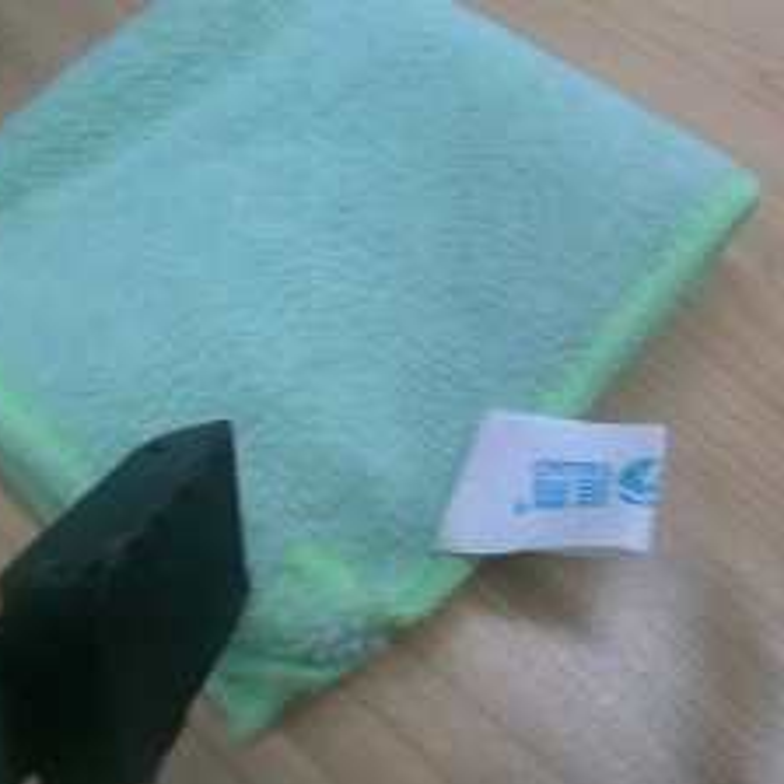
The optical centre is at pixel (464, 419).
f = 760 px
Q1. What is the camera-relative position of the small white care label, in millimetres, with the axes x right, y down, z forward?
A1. (14, 9, 111)

